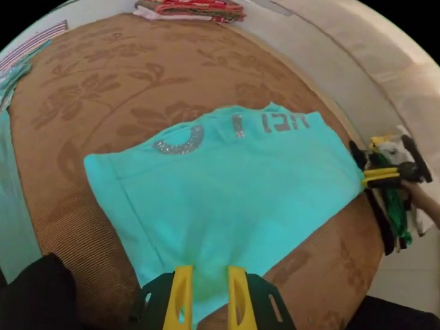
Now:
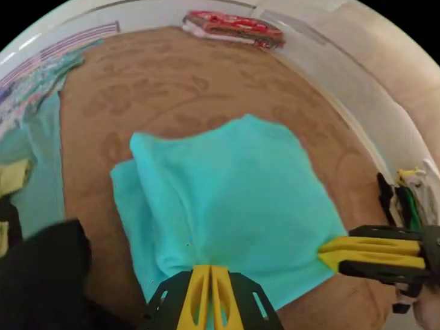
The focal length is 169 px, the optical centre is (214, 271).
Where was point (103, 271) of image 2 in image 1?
[90, 293]
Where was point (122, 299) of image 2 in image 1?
[116, 316]
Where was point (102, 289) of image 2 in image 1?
[94, 311]
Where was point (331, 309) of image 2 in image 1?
[315, 284]
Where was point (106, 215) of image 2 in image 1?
[79, 235]
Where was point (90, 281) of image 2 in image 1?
[80, 305]
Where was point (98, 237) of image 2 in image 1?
[76, 260]
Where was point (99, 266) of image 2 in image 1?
[85, 289]
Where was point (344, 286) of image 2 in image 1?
[325, 260]
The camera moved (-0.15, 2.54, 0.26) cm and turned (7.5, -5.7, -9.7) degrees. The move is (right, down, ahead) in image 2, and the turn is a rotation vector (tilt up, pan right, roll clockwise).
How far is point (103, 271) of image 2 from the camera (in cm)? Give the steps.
Same point in image 1: (90, 293)
Lens distortion: too large to triangulate
Estimated depth ≈ 17.9 cm
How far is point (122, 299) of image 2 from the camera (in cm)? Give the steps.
Same point in image 1: (116, 316)
Lens distortion: too large to triangulate
Estimated depth ≈ 17.9 cm
